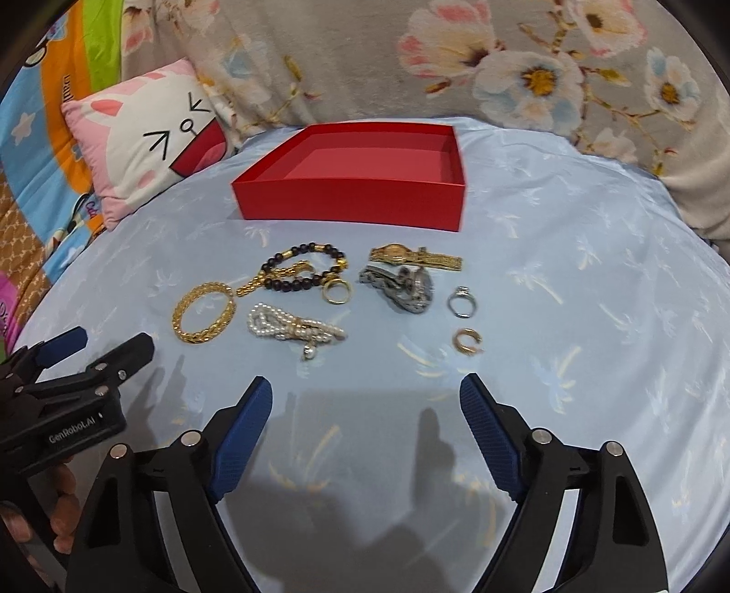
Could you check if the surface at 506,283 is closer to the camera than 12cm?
nope
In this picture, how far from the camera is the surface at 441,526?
About 10.0cm.
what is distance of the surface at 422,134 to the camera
Roughly 38.4cm from the viewpoint.
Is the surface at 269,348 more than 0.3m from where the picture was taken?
nope
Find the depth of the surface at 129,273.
Somewhere near 25.2cm.
